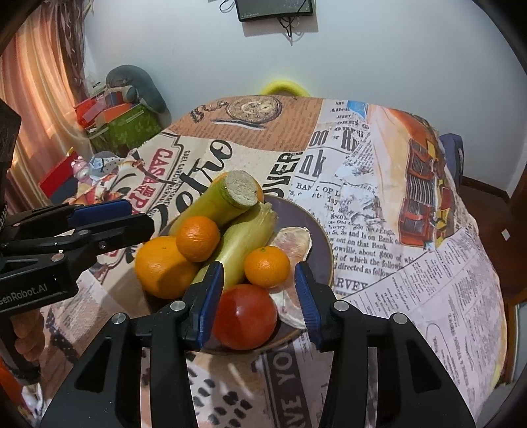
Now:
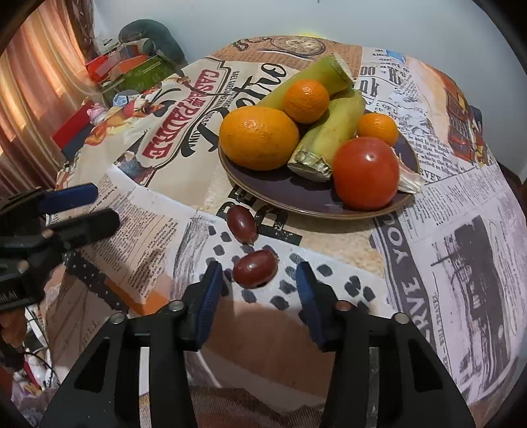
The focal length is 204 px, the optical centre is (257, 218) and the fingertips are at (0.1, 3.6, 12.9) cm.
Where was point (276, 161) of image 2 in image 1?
[174, 295]
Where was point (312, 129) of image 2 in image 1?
[205, 266]
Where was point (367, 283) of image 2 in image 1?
[244, 397]
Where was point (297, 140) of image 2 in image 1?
[192, 277]
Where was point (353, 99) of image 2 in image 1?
[255, 220]
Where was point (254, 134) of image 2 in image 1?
[154, 276]
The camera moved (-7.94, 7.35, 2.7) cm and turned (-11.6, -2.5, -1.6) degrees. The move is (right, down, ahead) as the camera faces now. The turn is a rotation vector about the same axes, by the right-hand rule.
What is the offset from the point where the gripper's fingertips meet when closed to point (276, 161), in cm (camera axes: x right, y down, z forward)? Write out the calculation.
Same point in image 1: (174, 295)
Lens distortion: too large to triangulate
Depth ~ 14.2 cm
Right of the camera ~ 1.4 cm
Down from the camera ~ -4.1 cm
Offset = (right, down, depth) - fingertips = (1.4, -4.1, 14.2) - (0.1, 3.6, 12.9) = (1.3, -7.7, 1.3) cm
Between the fingers? no
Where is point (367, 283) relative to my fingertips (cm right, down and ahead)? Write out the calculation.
Same point in image 1: (244, 397)
Lens distortion: too large to triangulate
Depth ~ 11.3 cm
Right of the camera ~ 7.1 cm
Down from the camera ~ 4.2 cm
Offset = (right, down, depth) - fingertips = (7.1, 4.2, 11.3) - (0.1, 3.6, 12.9) = (7.0, 0.6, -1.6) cm
Between the fingers? no
